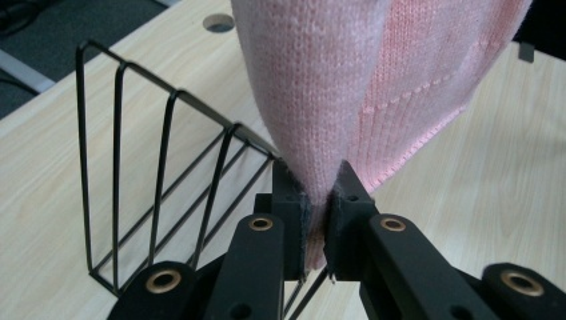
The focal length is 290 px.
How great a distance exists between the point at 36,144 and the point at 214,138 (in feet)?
0.626

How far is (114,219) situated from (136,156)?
136 millimetres

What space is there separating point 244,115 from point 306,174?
0.286 metres

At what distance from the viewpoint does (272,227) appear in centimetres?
7.1

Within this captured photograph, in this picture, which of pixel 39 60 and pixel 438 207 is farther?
pixel 39 60

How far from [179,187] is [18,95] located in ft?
4.751

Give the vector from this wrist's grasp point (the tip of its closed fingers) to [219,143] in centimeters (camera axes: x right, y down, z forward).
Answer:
(-8.2, -2.7, 21.7)

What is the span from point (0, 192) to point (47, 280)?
4.38 inches

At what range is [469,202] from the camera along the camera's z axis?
12.47 inches

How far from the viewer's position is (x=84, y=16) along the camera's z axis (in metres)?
1.550

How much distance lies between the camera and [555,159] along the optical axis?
357 mm

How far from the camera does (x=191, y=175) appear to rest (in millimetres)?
308

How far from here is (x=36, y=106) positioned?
33.9 centimetres

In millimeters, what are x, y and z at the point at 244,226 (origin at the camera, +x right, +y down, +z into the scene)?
(-10, 16, 72)

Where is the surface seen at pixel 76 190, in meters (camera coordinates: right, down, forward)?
(-0.208, 0.030, 0.290)

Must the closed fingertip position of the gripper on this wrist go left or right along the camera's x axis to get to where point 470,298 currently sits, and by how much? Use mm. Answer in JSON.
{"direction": "right", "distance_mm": 22}

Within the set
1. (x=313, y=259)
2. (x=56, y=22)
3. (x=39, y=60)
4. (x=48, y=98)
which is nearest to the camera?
(x=313, y=259)

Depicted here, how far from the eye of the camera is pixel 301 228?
82 millimetres

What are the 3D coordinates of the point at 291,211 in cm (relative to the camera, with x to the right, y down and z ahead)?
(0.2, 1.4, 7.9)

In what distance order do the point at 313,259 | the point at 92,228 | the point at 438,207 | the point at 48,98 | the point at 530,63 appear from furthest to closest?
the point at 530,63 → the point at 48,98 → the point at 438,207 → the point at 92,228 → the point at 313,259

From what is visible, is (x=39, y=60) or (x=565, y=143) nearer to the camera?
(x=565, y=143)

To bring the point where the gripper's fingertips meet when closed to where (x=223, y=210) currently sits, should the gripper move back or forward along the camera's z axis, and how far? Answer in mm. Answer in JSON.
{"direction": "forward", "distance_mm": 176}

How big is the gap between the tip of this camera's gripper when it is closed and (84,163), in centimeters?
15.2

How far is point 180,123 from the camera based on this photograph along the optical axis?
0.343 metres

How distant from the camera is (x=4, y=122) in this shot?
1.065ft

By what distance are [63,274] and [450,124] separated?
0.449 m

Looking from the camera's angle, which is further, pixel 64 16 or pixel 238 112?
pixel 64 16
